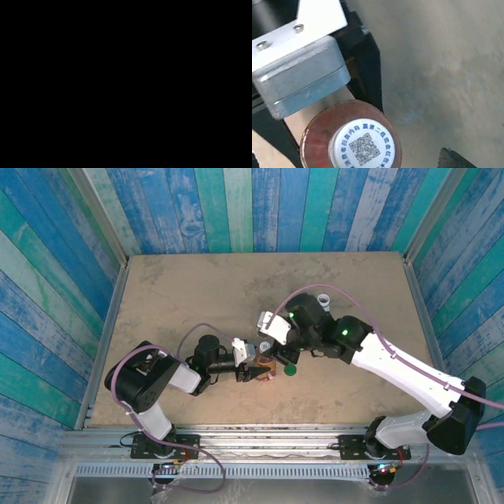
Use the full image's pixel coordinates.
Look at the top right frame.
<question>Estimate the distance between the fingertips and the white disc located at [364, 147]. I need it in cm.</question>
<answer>3.9 cm</answer>
